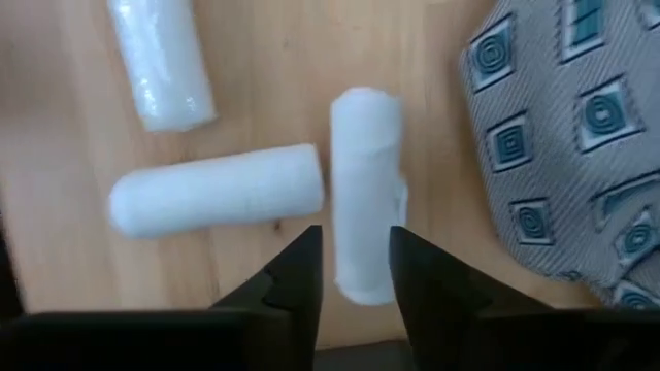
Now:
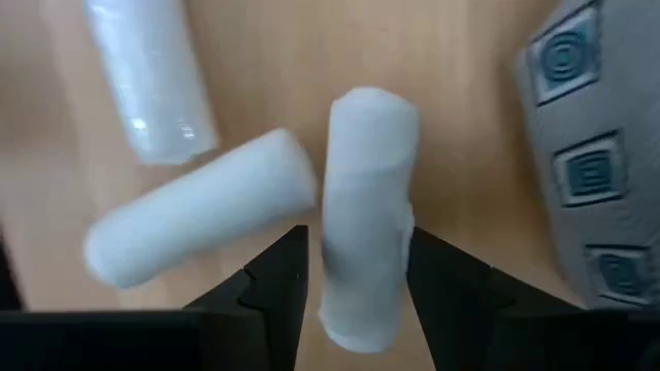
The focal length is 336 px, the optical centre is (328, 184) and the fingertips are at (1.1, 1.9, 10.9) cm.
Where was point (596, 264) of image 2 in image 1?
[517, 217]
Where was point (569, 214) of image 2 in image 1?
[498, 179]
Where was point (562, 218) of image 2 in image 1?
[493, 183]
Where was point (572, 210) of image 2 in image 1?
[500, 175]
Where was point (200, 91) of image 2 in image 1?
[202, 73]
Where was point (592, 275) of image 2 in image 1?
[515, 227]
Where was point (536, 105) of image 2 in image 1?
[473, 93]
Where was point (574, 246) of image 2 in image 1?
[502, 205]
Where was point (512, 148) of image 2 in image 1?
[456, 128]
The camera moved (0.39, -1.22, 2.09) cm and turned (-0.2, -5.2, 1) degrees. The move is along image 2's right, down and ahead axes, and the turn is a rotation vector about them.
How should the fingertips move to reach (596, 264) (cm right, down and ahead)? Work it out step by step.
Match in image 1: (517, 217)
Lens distortion: small
Without the rotation = (517, 217) rotated by (0.2, 5.2, -1) degrees = (560, 214)
Shift in y = 214 - 264 = -50 px
Pixels from centre = 214 - 184 = 30 px
Depth = (focal length · move down - pixels from centre · move ahead) / shift = (336 · (-1.22) - 30 · 2.09) / (-50) = (-409.92 - 62.7) / (-50) = -472.62 / (-50) = 9.5 cm
Right of the camera ≈ 7.7 cm
Down from the camera ≈ 2.3 cm
From the fingertips = (right, down, depth) - fingertips = (7.7, 2.3, 9.5) - (1.1, 1.9, 10.9) = (6.6, 0.4, -1.4) cm
Between the fingers? no
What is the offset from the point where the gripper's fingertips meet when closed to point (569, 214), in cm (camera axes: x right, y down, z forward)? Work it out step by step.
Match in image 1: (498, 179)
Lens distortion: small
Without the rotation = (498, 179) rotated by (0.2, 5.2, -1) degrees = (538, 174)
Shift in y = 174 - 214 = -40 px
Pixels from centre = 174 - 184 = -10 px
Depth = (focal length · move down - pixels from centre · move ahead) / shift = (336 · (-1.22) - (-10) · 2.09) / (-40) = (-409.92 - (-20.9)) / (-40) = -389.02 / (-40) = 9.7 cm
Right of the camera = (x - centre x) · depth / focal length = (569 - 328) · 9.7 / 336 = 7.0 cm
Down from the camera = (y - centre y) · depth / focal length = (214 - 184) · 9.7 / 336 = 0.9 cm
From the fingertips = (right, down, depth) - fingertips = (7.0, 0.9, 9.7) - (1.1, 1.9, 10.9) = (5.9, -1.0, -1.2) cm
Between the fingers? no
